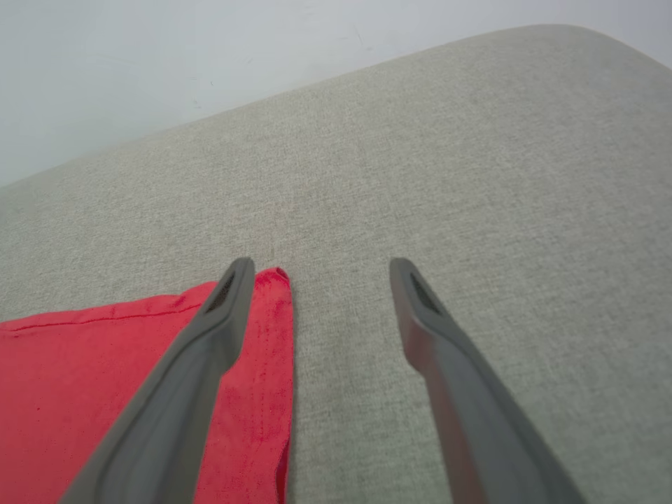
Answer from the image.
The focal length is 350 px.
How far apart, point to point, are the spot at pixel (16, 78) and the pale wall at pixel (82, 71)?
0.102 meters
Please report the distance between the lens and the pale wall at pixel (82, 71).
0.474 meters
Let me know the depth of the spot at pixel (145, 288).
0.205 meters
How far off is the spot at pixel (448, 266) from whoever took this picture?
0.174 meters
In the actual world, the spot at pixel (145, 288) is how far from the spot at pixel (42, 465)?
0.099 meters
Check which of the spot at pixel (48, 240) and the spot at pixel (16, 78) is farther from the camera.
the spot at pixel (16, 78)
From this vantage point, how far off is the spot at pixel (42, 465)?
0.148 meters
Give me the range from the camera to the spot at pixel (505, 424).
0.060 meters
